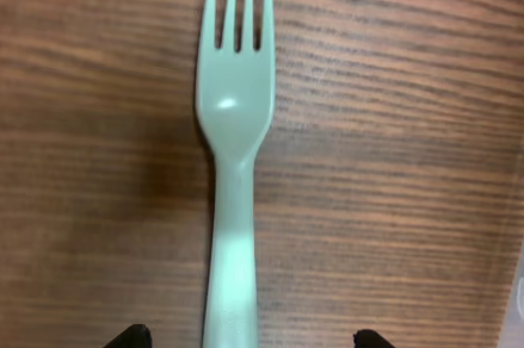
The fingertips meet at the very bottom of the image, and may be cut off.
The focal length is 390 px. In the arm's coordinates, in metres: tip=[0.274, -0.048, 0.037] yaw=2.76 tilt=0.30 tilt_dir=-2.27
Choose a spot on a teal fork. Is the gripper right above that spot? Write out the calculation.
Teal fork: pixel (234, 72)
Spot straight below the gripper: (242, 284)
Error right in the picture ≈ -0.003 m
Error up in the picture ≈ 0.070 m
Picture right, in the arm's axes = (cos(yaw), sin(yaw)) = (cos(2.76), sin(2.76)) = (-0.928, 0.372)
Picture up, in the arm's axes = (-sin(yaw), cos(yaw)) = (-0.372, -0.928)
Move = error right * picture right + error up * picture up = -0.003 * (-0.928, 0.372) + 0.070 * (-0.372, -0.928) = (-0.023, -0.066) m
New position = tip + move = (0.274, -0.048) + (-0.023, -0.066) = (0.251, -0.114) m
Length of the move = sqrt((-0.023)^2 + (-0.066)^2) = 0.070 m
Lined up (within 0.02 m)? 0.070 >= 0.02, so no
